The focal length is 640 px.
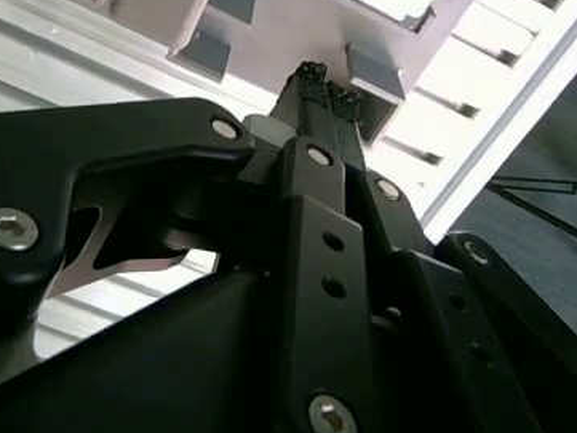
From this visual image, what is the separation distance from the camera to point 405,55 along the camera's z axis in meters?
0.365

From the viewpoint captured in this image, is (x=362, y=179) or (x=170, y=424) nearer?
(x=170, y=424)

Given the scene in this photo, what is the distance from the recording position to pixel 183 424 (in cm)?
6.5

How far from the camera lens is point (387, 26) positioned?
34.1 cm

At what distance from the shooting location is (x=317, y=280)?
85 millimetres

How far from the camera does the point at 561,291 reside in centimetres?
162.5

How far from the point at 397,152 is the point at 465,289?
0.322 meters

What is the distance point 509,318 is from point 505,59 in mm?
305

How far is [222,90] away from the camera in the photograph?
387 millimetres

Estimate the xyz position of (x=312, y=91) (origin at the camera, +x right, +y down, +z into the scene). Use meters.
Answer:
(0.006, -0.032, 0.159)

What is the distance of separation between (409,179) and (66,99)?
0.230 metres

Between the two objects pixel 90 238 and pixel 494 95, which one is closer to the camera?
pixel 90 238

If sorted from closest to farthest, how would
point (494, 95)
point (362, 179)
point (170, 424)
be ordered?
point (170, 424) < point (362, 179) < point (494, 95)

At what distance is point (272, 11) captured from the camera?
34.9cm

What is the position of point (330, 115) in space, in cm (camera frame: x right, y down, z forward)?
(1.0, -2.4, 15.1)

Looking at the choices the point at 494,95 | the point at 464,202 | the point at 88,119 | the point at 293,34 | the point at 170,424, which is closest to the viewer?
the point at 170,424

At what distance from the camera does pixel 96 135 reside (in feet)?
0.310

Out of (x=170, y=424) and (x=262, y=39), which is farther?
(x=262, y=39)

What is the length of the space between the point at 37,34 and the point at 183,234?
0.307 metres

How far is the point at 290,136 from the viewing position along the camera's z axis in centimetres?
13.6

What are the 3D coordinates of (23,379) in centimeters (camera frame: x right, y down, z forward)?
(-2.6, 1.6, 6.2)
